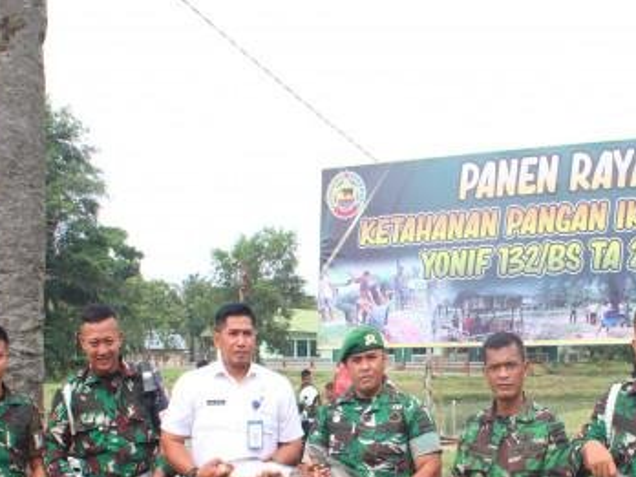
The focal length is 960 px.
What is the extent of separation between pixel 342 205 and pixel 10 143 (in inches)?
424

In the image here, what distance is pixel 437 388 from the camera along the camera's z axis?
2336 cm

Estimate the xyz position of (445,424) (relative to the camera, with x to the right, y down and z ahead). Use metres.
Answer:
(2.65, 3.90, 19.78)

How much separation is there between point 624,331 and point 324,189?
588cm

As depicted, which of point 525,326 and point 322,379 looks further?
point 322,379

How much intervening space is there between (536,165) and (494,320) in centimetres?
252

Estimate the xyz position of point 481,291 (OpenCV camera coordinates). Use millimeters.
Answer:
(2590, 839, 15026)

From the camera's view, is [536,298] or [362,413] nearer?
[362,413]

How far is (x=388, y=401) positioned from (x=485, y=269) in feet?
35.8

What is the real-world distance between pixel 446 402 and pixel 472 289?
11.4m

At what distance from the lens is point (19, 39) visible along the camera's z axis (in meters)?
6.22

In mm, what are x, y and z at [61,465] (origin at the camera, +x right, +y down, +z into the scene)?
(-1193, 1068, 4648)

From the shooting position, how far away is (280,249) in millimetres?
53123

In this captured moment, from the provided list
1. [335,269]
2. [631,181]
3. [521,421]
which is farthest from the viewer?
[335,269]

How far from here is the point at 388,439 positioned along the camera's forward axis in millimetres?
4264

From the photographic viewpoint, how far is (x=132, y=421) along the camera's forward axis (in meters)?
4.72

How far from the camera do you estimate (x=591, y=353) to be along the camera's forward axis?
23.2 m

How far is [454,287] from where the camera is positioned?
15325 mm

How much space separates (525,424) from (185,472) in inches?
61.9

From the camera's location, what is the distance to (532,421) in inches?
154

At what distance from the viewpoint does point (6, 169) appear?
241 inches

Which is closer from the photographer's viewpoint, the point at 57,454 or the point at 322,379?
the point at 57,454

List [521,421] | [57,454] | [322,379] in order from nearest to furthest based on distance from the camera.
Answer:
[521,421], [57,454], [322,379]
